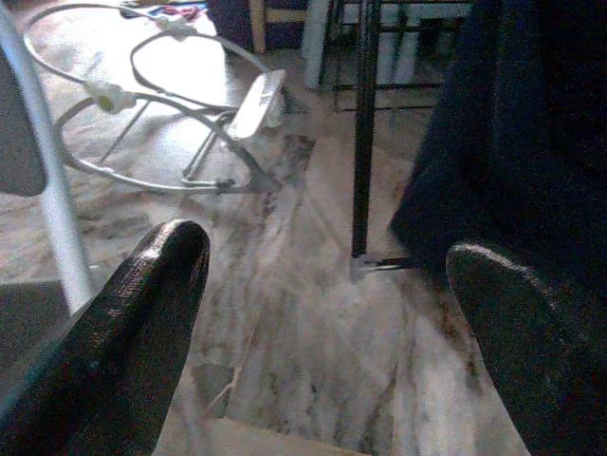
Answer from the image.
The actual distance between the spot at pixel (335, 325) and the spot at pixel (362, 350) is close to 0.074 meters.
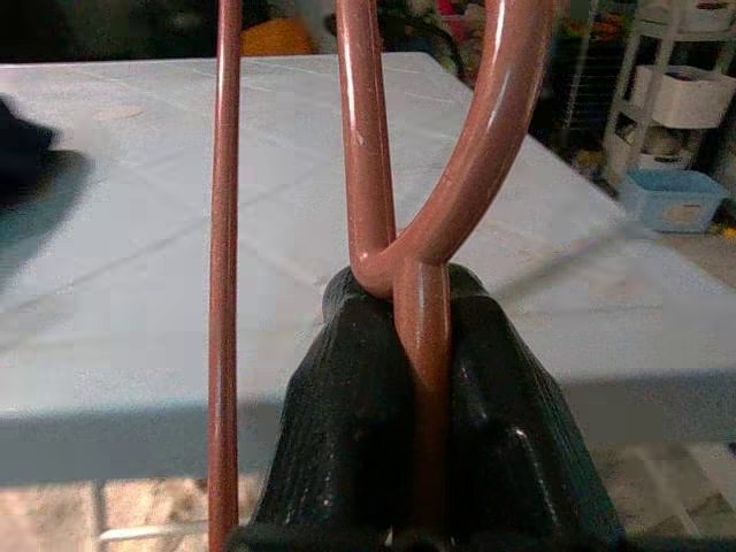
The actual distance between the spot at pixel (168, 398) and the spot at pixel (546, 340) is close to 0.135 meters.
